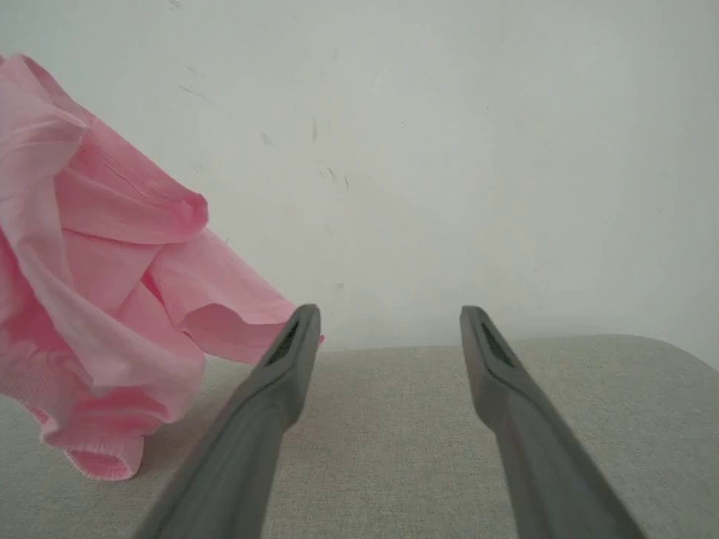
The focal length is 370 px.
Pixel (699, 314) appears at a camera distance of 50cm.
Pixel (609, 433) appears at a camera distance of 29cm.
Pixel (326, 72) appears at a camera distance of 43cm.
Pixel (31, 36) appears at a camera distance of 43cm.
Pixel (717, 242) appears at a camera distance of 46cm.
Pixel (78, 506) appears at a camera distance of 27cm.
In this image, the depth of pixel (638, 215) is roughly 46cm.
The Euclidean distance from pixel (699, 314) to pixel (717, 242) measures 11cm.
